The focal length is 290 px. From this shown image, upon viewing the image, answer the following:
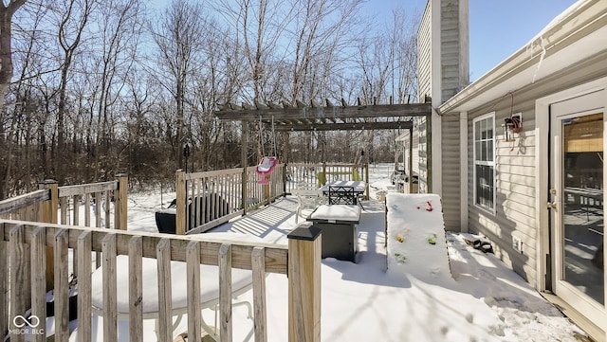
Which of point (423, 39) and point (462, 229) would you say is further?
point (423, 39)

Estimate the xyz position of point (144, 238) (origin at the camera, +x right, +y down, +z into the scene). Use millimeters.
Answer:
(-763, 323, 1374)

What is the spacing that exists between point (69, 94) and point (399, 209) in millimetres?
11124

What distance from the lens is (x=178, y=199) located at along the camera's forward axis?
434 cm

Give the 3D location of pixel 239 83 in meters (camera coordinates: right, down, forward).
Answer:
(-2.53, -3.45, 11.31)

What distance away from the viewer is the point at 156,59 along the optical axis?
38.3ft

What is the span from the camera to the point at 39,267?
1583 mm

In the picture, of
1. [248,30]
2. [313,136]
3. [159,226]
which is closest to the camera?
[159,226]

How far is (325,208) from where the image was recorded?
4168 millimetres

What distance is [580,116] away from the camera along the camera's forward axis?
95.9 inches

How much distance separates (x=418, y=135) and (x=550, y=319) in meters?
5.41

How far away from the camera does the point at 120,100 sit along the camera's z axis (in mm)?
11492

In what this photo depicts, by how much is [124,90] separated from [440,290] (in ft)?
43.0

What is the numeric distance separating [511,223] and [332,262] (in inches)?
88.3

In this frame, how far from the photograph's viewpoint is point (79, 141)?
1097 centimetres

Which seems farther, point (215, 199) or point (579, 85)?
point (215, 199)

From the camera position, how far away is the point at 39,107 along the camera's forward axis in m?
9.48

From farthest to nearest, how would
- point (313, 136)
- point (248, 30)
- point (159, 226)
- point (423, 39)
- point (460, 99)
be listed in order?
point (313, 136) > point (248, 30) > point (423, 39) > point (159, 226) > point (460, 99)

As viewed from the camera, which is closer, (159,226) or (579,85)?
(579,85)

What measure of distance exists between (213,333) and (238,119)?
469 cm

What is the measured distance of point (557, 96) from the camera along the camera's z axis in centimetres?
263

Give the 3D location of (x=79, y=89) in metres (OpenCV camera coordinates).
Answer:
(-8.00, -2.91, 10.21)

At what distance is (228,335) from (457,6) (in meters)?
6.06
